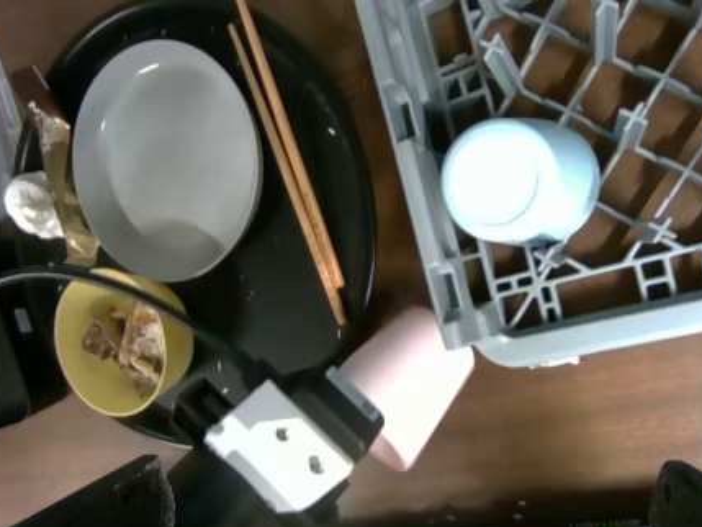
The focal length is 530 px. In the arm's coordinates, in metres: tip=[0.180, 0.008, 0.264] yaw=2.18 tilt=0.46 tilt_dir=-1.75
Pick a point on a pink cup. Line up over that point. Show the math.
Pink cup: at (411, 383)
Spot straight below the gripper: (537, 311)
Offset right in the image ~ -0.065 m
Offset up in the image ~ -0.039 m
Image right, in the arm's axes = (cos(yaw), sin(yaw)) = (cos(2.18), sin(2.18)) = (-0.572, 0.820)
Image up, in the arm's axes = (-sin(yaw), cos(yaw)) = (-0.820, -0.572)
Move = offset right * image right + offset up * image up = -0.065 * (-0.572, 0.820) + (-0.039) * (-0.820, -0.572) = (0.069, -0.031) m
New position = tip + move = (0.180, 0.008) + (0.069, -0.031) = (0.249, -0.023) m
Length of the move = sqrt(0.069**2 + (-0.031)**2) = 0.076 m
Lined up already (within 0.02 m)? 0.076 >= 0.02, so no
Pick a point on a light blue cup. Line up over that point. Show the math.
Light blue cup: at (521, 179)
Spot straight below the gripper: (537, 311)
Offset right in the image ~ -0.002 m
Offset up in the image ~ 0.071 m
Image right, in the arm's axes = (cos(yaw), sin(yaw)) = (cos(2.18), sin(2.18)) = (-0.572, 0.820)
Image up, in the arm's axes = (-sin(yaw), cos(yaw)) = (-0.820, -0.572)
Move = offset right * image right + offset up * image up = -0.002 * (-0.572, 0.820) + 0.071 * (-0.820, -0.572) = (-0.057, -0.042) m
New position = tip + move = (0.180, 0.008) + (-0.057, -0.042) = (0.123, -0.034) m
Length of the move = sqrt((-0.057)**2 + (-0.042)**2) = 0.071 m
Lined up already (within 0.02 m)? 0.071 >= 0.02, so no
